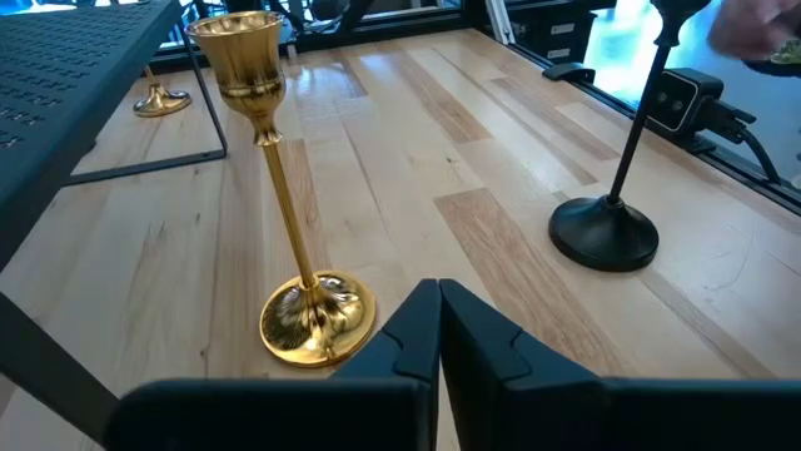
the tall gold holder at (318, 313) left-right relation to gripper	left
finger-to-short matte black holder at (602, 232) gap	8 in
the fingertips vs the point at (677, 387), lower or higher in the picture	higher
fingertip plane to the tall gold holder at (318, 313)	4 in
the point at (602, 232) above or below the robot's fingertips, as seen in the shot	above
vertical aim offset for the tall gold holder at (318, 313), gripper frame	3 in down
